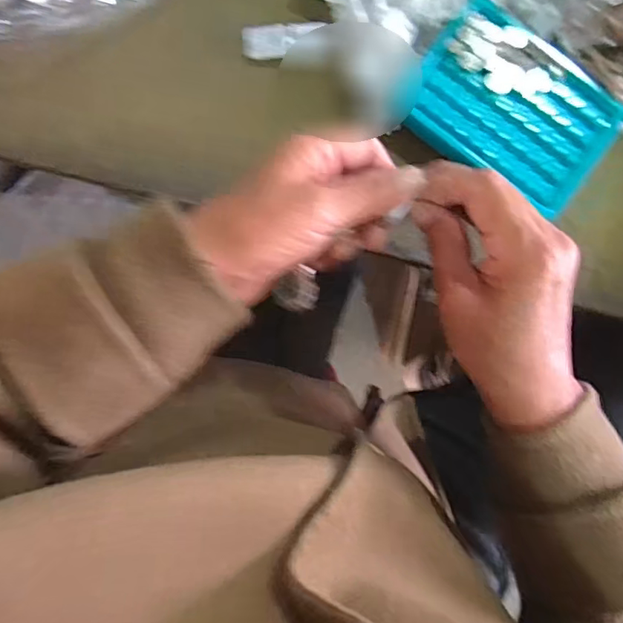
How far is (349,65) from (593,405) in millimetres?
249

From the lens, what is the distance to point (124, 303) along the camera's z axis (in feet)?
0.778

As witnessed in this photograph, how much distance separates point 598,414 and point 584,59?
0.237 m

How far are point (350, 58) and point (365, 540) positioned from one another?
0.282 m

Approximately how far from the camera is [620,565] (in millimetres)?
256

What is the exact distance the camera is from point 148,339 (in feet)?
0.806

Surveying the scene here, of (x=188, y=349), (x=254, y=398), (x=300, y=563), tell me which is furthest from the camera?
(x=254, y=398)

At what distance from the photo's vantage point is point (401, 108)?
13.36 inches

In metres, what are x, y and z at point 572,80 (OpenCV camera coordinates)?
(0.171, -0.151, 0.336)

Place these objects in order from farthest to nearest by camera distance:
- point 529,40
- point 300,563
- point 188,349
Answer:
point 529,40 → point 188,349 → point 300,563

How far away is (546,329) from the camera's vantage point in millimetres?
251

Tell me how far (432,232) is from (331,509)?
14.6 centimetres

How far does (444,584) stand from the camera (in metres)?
0.261

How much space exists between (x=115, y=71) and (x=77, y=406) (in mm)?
229

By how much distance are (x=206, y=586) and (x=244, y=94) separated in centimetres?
28.7

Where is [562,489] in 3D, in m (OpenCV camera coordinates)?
(0.122, 0.086, 0.263)

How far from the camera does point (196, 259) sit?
0.237 m

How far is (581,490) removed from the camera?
260 mm

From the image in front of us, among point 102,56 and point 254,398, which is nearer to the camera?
point 102,56

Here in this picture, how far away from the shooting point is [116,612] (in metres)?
0.178

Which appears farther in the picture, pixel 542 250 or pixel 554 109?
pixel 554 109

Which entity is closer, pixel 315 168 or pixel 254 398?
pixel 315 168

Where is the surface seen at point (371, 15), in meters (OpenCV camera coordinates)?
(0.039, -0.193, 0.334)
